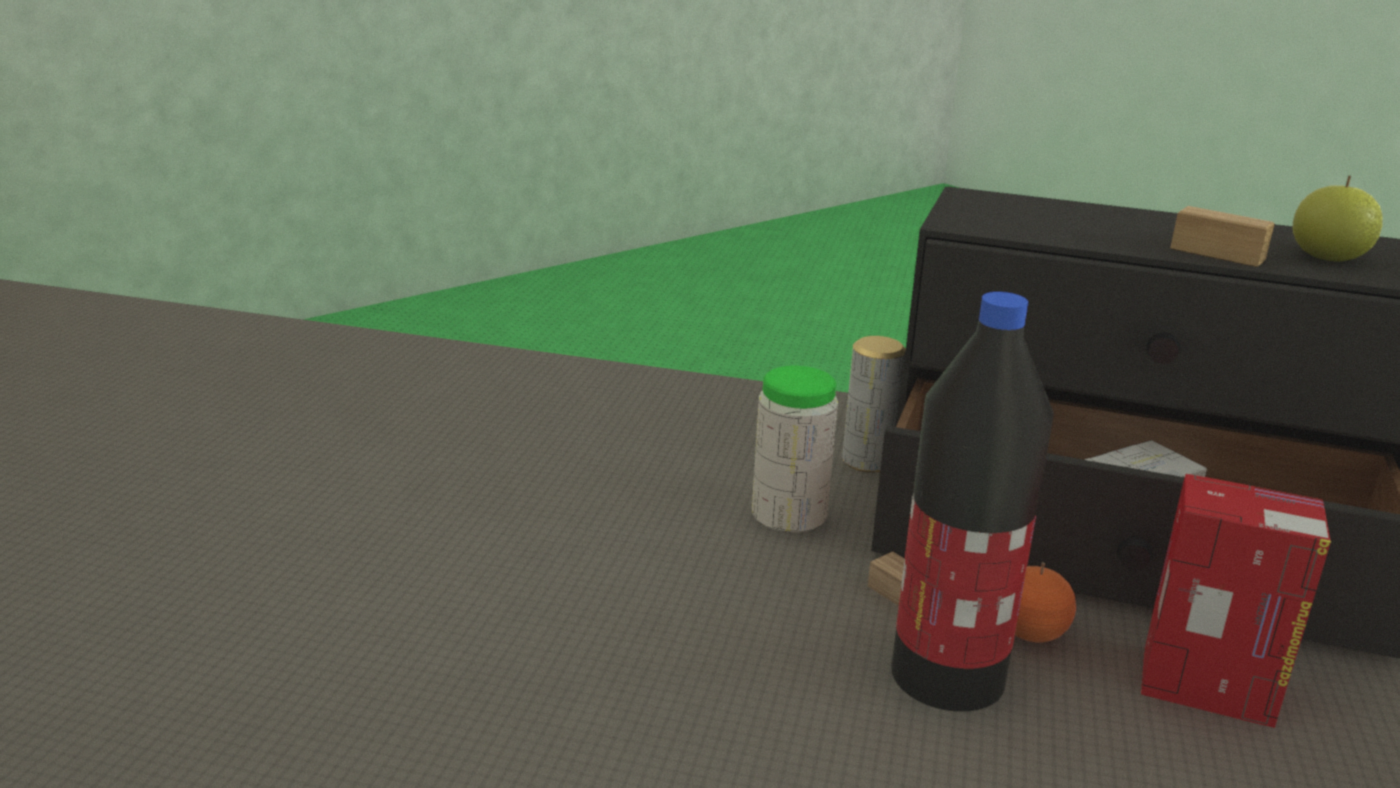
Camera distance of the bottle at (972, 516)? 82.2 cm
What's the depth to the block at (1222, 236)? 103.8 cm
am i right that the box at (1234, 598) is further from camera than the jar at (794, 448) no
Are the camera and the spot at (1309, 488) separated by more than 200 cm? no
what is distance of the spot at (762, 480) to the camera 110.1 cm
